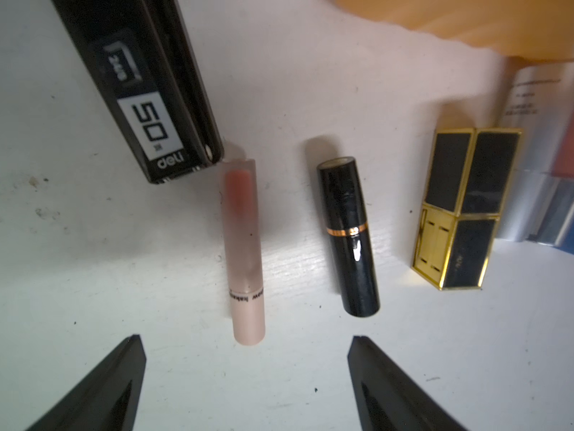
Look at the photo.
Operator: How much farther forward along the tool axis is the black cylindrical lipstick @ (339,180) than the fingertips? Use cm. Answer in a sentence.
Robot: The axial distance from the jaws to the black cylindrical lipstick is 4 cm.
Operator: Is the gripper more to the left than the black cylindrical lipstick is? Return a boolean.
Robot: True
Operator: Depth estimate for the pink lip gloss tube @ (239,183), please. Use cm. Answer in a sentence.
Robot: The distance from the camera to the pink lip gloss tube is 11 cm.
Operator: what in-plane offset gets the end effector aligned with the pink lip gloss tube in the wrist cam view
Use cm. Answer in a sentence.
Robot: To line the gripper up with the pink lip gloss tube, it should move 1 cm left and 5 cm up.
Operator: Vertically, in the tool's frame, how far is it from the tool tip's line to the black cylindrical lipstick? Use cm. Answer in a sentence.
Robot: In the end effector frame, the vertical misalignment between the approach axis and the black cylindrical lipstick is 5 cm up.
